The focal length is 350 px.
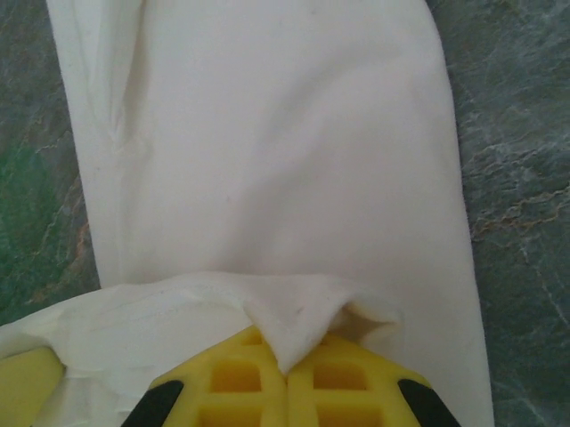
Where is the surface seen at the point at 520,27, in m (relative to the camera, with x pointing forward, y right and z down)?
(0.099, 0.067, -0.053)

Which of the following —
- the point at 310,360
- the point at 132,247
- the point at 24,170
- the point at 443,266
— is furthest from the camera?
the point at 24,170

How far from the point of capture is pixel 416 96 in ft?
0.35

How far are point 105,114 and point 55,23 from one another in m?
0.09

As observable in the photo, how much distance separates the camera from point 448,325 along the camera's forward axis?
107 mm

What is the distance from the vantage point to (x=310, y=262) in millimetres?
127

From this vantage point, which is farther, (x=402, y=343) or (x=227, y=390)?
(x=402, y=343)

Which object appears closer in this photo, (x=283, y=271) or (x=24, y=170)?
(x=283, y=271)

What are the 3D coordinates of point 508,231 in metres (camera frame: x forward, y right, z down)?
(0.103, 0.066, 0.006)

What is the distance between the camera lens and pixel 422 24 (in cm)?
11.0

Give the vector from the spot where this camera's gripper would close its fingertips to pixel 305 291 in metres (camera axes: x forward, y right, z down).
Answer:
(0.003, 0.004, -0.013)

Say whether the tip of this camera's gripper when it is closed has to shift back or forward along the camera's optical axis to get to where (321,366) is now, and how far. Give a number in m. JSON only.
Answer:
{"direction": "back", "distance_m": 0.023}

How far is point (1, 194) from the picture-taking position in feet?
0.93

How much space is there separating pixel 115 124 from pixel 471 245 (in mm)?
176

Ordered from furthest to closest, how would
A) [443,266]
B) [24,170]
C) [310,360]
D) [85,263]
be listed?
[24,170] → [85,263] → [443,266] → [310,360]

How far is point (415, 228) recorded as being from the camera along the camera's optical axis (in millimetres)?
109

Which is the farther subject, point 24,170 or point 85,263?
point 24,170

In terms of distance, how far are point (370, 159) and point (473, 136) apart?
3.2 centimetres

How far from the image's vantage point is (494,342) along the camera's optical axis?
107mm

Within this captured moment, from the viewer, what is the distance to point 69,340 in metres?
0.15

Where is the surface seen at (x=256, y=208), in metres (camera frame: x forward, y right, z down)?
(0.136, -0.013, -0.001)

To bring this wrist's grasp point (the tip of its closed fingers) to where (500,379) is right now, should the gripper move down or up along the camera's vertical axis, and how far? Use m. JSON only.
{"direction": "down", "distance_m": 0.017}

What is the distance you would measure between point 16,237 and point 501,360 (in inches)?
12.99

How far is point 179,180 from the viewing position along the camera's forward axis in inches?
6.44

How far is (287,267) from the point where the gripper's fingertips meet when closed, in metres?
0.04

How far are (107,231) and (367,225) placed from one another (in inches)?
6.06

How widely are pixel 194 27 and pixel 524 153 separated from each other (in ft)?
0.46
